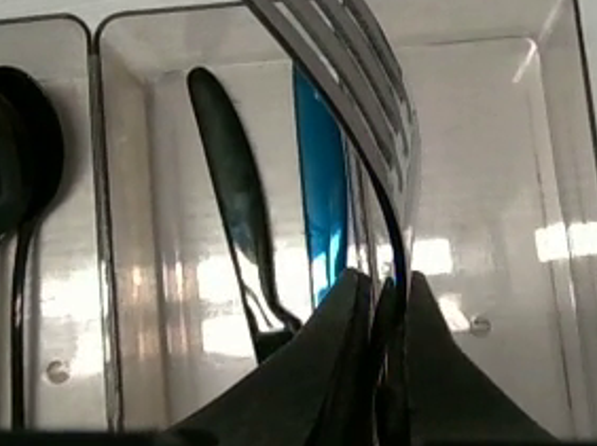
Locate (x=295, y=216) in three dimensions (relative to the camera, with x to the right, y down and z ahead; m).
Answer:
(0.000, -0.003, 0.320)

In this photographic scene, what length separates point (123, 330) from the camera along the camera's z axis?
1.058 ft

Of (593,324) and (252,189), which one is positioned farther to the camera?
(252,189)

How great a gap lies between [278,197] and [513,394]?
0.12m

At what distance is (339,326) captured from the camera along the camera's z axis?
4.38 inches

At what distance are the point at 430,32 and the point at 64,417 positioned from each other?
0.20m

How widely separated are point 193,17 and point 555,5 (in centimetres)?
12.6

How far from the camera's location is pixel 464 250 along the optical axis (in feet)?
1.02

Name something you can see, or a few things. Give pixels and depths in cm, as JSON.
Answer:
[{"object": "empty end bin", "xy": [557, 184], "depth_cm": 30.8}]

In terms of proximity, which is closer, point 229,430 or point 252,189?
point 229,430

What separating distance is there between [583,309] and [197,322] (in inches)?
5.69

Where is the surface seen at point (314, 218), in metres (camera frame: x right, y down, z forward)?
(0.007, -0.002, 0.314)

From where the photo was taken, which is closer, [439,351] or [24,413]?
[439,351]

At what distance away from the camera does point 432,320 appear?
114 mm

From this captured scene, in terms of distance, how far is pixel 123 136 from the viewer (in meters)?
0.32

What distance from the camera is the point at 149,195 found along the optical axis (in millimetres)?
328

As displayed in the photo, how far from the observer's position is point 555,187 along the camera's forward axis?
0.31 meters

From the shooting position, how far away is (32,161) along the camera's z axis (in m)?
0.31
